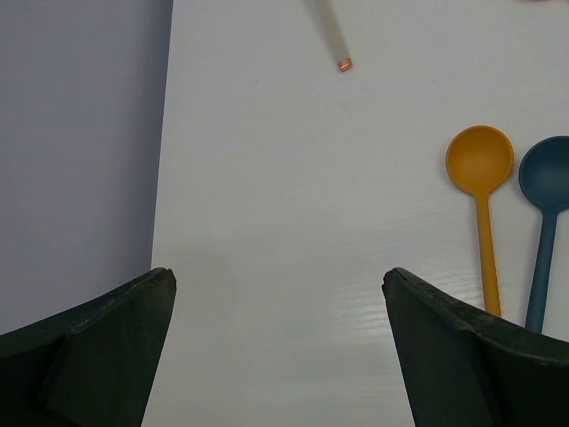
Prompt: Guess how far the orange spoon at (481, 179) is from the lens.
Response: 0.257 m

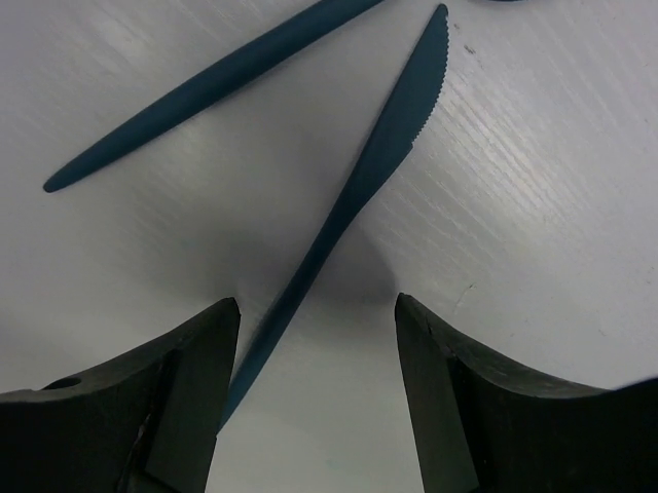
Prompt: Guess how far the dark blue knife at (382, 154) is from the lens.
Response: 0.126 m

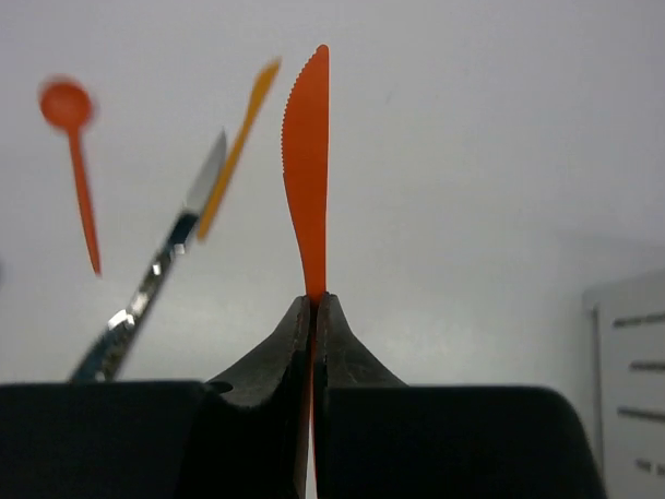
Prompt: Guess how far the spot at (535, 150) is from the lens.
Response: 0.403 m

